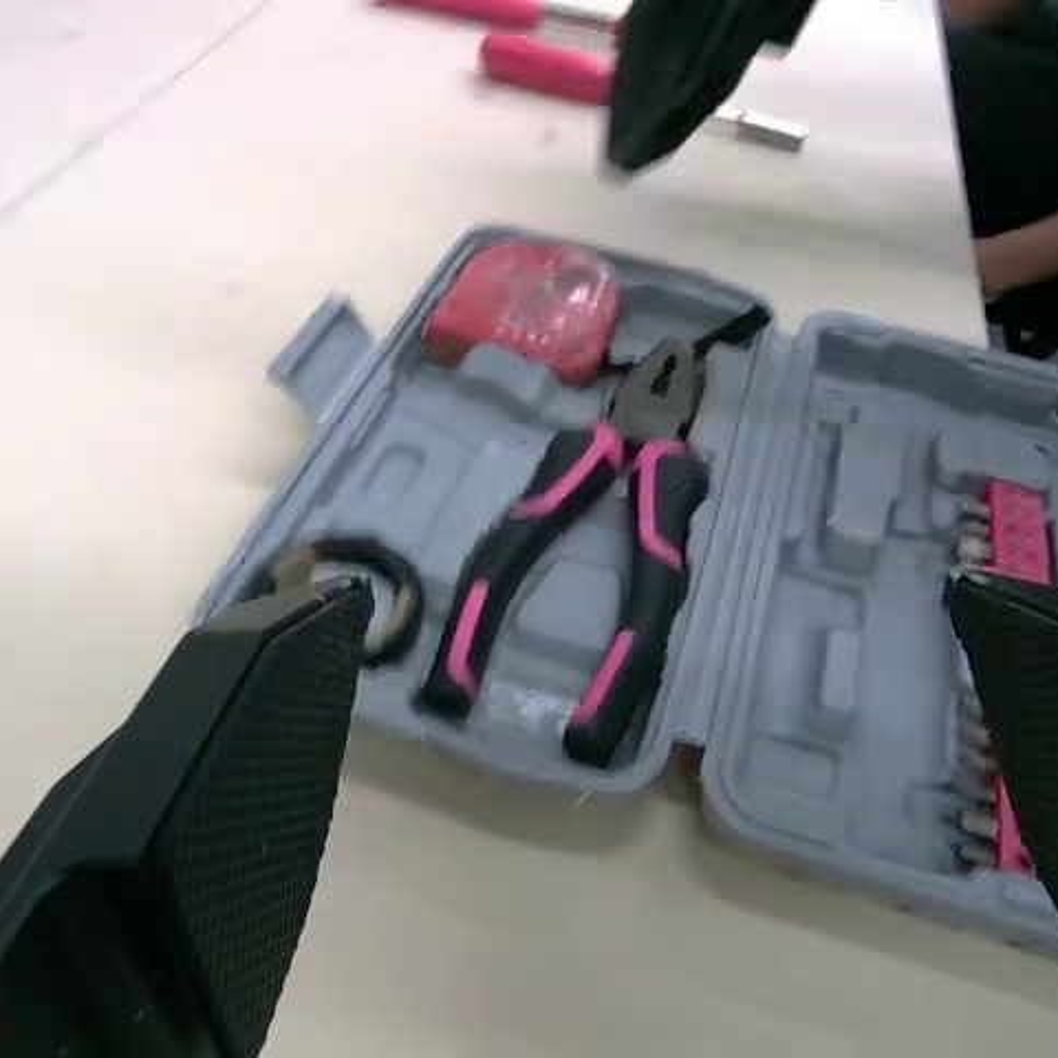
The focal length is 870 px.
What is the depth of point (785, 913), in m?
0.194
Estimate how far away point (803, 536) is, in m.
0.248
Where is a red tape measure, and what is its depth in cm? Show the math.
Position in the image: (530, 309)
Opposite edges: (448, 290), (612, 322)
Apparent span = √((612 − 448)² + (322 − 290)²) = 167 px
Physical span ≈ 5.7 cm
Depth = focal length × physical span / apparent span = 870 × 5.7 / 167 = 29.7 cm
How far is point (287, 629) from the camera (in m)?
0.078
